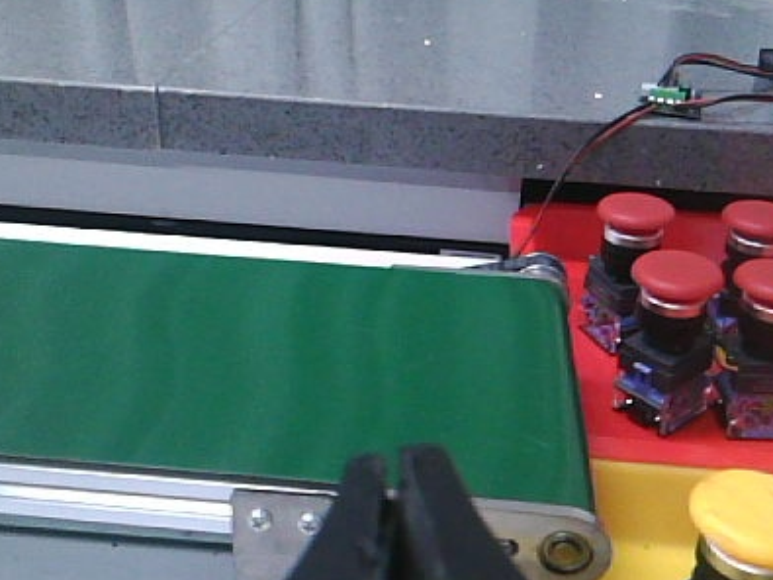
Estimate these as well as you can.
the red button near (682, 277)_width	4 centimetres
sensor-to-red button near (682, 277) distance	41 centimetres
